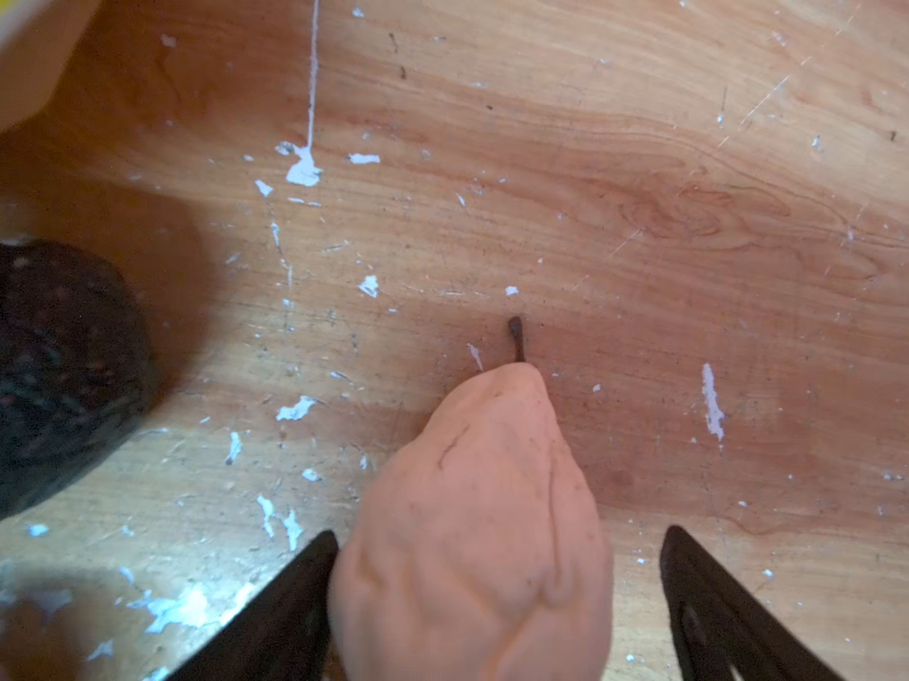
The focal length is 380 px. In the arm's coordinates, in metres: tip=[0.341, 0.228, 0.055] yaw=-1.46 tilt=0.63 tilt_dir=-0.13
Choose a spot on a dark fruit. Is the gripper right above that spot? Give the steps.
Dark fruit: pixel (62, 374)
Going straight down, the gripper lands at: (506, 549)
Offset right in the picture ~ -0.097 m
Offset up in the picture ~ 0.039 m
Picture right, in the arm's axes = (cos(yaw), sin(yaw)) = (cos(-1.46), sin(-1.46)) = (0.111, -0.994)
Picture up, in the arm's axes = (-sin(yaw), cos(yaw)) = (0.994, 0.111)
Move = offset right * picture right + offset up * picture up = -0.097 * (0.111, -0.994) + 0.039 * (0.994, 0.111) = (0.028, 0.101) m
Goal = tip + move = (0.341, 0.228) + (0.028, 0.101) = (0.369, 0.329) m
Length of the move = sqrt(0.028**2 + 0.101**2) = 0.105 m
Lined up (within 0.02 m)? 0.105 >= 0.02, so no
